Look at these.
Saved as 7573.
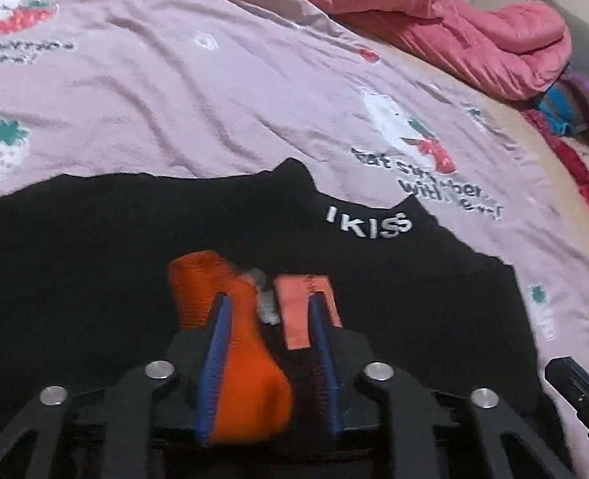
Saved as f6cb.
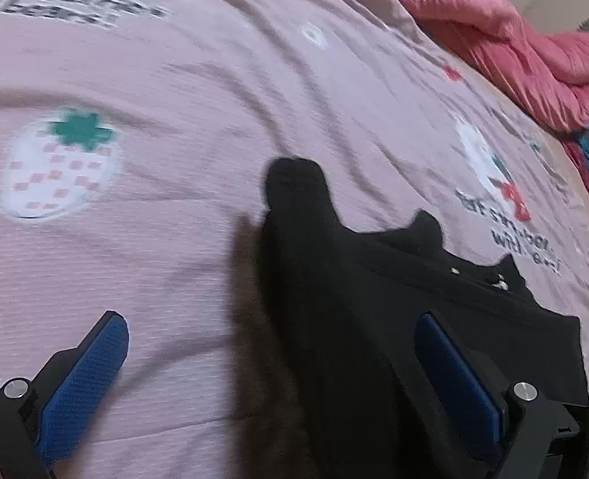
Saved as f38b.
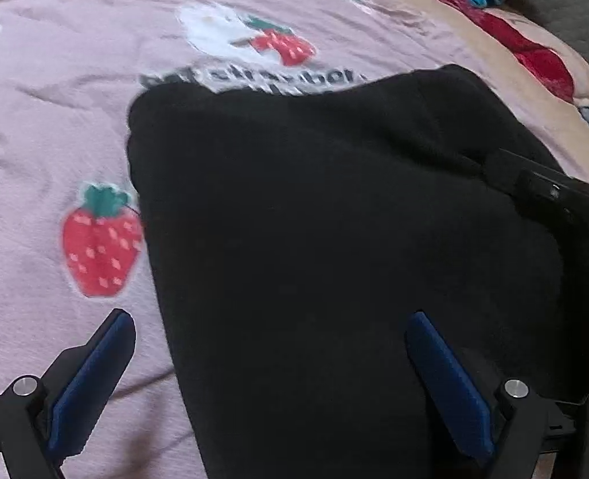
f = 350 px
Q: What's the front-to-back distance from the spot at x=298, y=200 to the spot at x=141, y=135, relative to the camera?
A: 2.7 centimetres
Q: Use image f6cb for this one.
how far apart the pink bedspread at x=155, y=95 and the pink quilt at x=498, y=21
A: 91.2 centimetres
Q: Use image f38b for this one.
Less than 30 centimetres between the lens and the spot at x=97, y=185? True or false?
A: true
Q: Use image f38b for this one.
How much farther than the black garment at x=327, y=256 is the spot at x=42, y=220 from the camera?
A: 2.4 centimetres
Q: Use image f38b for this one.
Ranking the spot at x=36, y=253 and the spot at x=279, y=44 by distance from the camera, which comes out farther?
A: the spot at x=279, y=44
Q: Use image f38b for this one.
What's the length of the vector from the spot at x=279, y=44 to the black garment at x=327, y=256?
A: 28.7 centimetres
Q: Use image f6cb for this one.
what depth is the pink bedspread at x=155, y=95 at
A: 19.4 centimetres
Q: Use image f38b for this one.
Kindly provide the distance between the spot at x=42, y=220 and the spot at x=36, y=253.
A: 2.2 centimetres
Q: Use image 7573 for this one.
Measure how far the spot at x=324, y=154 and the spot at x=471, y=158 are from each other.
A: 30.6 centimetres
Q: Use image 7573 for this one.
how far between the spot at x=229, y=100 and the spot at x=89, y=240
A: 21.3 centimetres
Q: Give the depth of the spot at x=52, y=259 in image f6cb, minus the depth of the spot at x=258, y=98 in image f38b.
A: -5.5 centimetres
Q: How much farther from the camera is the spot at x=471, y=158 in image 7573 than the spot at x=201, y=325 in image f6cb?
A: 35.5 centimetres
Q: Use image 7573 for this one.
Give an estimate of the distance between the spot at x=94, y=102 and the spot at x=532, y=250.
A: 55.0 centimetres
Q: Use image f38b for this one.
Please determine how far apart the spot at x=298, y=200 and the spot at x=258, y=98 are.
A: 7.2 centimetres
